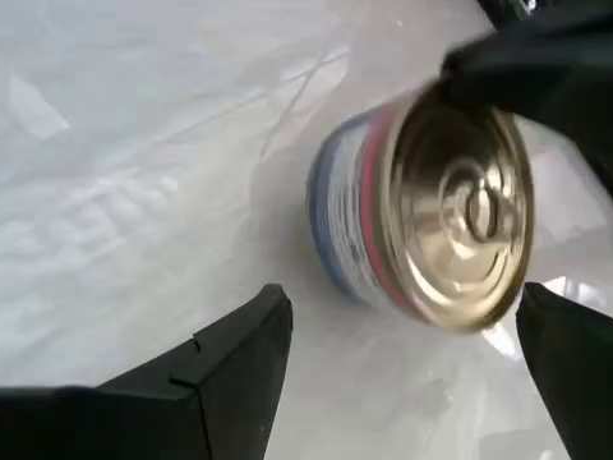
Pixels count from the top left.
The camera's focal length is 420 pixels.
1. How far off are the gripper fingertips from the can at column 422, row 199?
around 1.4 in
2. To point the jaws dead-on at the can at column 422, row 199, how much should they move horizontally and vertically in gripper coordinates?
0.3 in right and 0.9 in up
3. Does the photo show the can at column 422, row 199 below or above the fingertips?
above
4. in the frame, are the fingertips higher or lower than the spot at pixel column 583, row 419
higher
